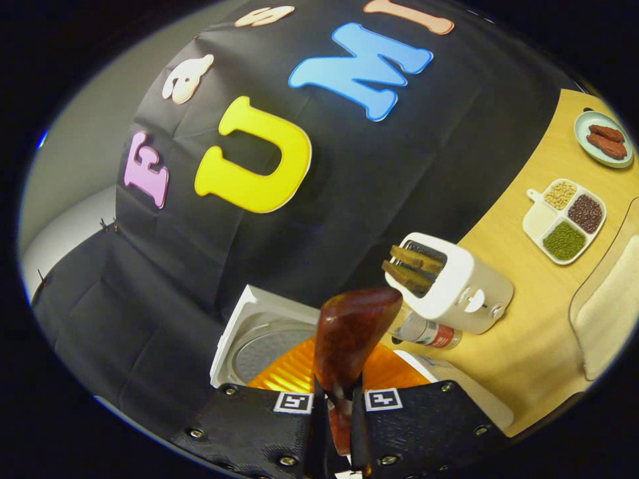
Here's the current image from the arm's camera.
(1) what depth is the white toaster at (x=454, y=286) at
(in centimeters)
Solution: Somewhere near 23.7 centimeters.
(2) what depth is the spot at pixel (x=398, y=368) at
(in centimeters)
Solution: Somewhere near 8.4 centimeters.
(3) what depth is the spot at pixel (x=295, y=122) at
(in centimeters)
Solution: Somewhere near 45.9 centimeters.
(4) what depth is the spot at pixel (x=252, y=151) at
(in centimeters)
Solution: Somewhere near 50.3 centimeters.
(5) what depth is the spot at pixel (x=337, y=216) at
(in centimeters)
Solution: Somewhere near 55.5 centimeters.
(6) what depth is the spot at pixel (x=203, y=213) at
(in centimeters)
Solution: Somewhere near 60.4 centimeters.
